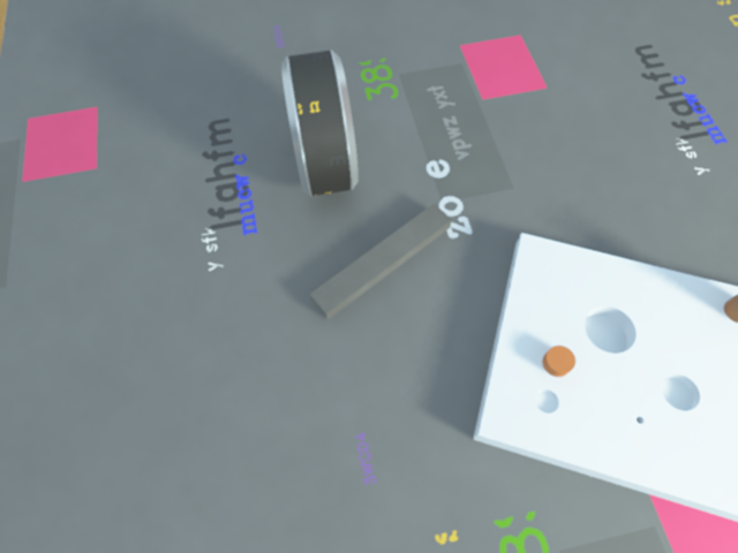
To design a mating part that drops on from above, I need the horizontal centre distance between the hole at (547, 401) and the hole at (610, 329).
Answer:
approx. 58 millimeters
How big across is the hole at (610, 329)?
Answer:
approx. 29 millimeters
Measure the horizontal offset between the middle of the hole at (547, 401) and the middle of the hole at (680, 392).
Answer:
approx. 72 millimeters
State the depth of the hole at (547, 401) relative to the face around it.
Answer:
approx. 4 millimeters
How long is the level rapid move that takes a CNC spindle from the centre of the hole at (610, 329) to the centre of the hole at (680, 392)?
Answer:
approx. 47 millimeters
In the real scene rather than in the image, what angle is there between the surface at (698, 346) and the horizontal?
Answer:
approx. 0 deg
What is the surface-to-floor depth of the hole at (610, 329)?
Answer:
approx. 13 millimeters
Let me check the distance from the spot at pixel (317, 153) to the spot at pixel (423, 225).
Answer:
approx. 83 millimeters
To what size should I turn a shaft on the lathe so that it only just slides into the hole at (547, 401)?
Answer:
approx. 13 millimeters
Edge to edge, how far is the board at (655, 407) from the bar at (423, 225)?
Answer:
approx. 44 millimeters
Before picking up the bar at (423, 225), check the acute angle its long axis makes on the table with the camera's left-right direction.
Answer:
approx. 40 deg
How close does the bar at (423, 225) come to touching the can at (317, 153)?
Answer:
approx. 38 millimeters
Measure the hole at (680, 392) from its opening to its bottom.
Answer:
approx. 7 millimeters
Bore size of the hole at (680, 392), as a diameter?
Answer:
approx. 20 millimeters
